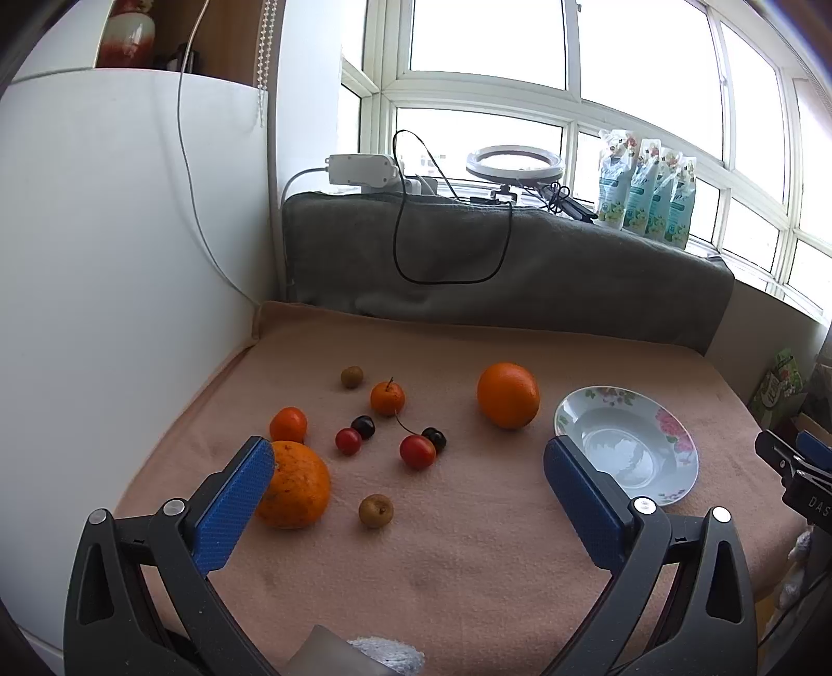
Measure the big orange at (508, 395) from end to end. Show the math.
True span ≈ 6.9 cm
Opposite edges: (508, 363), (508, 429)
Span in pixels = 429 − 363 = 66 px
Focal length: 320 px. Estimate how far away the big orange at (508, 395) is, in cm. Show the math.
Distance = focal length × true span / span in pixels = 320 × 6.9 / 66 = 33.5 cm
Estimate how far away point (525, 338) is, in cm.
46.8
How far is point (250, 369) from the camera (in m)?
0.392
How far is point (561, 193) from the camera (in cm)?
48.3
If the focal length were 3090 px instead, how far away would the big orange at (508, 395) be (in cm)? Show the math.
Distance = focal length × true span / span in pixels = 3090 × 6.9 / 66 = 323.0 cm
